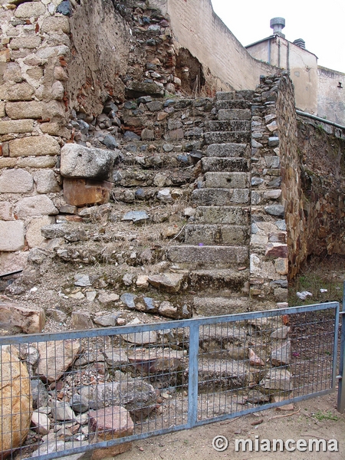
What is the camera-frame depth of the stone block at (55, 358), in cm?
275.0
